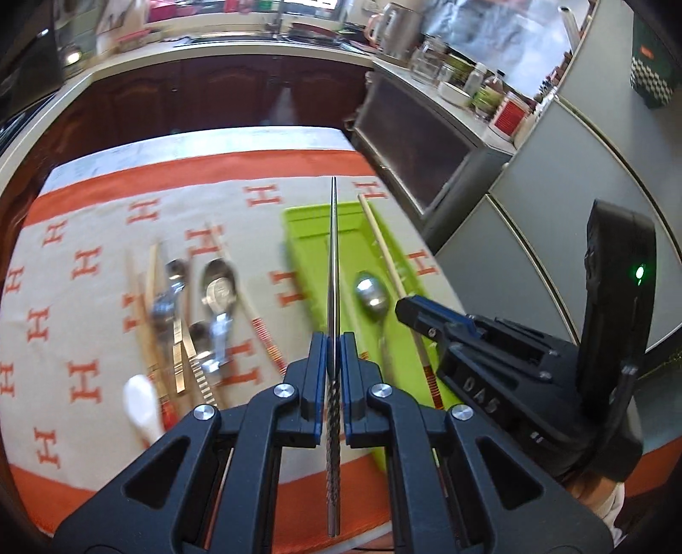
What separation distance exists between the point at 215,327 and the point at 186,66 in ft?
2.967

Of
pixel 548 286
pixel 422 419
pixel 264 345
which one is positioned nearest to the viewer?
pixel 422 419

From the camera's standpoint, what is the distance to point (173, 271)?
0.807 ft

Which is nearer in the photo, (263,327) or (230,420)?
(230,420)

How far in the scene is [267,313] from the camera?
261 mm

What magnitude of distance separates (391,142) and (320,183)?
615 mm

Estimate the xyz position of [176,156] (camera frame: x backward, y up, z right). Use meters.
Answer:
(-0.362, 0.191, -0.271)

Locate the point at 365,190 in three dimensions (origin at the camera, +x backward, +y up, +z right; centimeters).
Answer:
(-41.8, 12.8, 5.0)

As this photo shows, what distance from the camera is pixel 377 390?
75 millimetres

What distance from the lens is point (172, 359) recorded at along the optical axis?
7.93 inches

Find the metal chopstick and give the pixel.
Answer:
(333,255)

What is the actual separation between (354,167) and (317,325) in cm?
30.5

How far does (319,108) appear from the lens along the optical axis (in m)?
0.953

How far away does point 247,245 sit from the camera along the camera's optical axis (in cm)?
30.0

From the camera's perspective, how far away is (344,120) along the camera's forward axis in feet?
3.447

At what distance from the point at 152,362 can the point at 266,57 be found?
3.177 ft

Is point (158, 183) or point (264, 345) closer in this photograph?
point (264, 345)

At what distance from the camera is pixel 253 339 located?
9.50 inches
